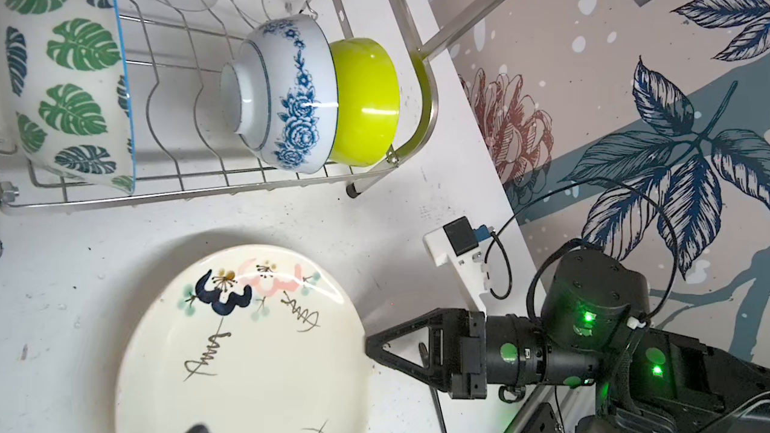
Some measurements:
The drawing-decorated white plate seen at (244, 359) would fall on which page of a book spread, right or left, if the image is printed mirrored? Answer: right
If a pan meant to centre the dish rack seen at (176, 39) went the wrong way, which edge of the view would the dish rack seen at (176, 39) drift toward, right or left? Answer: left
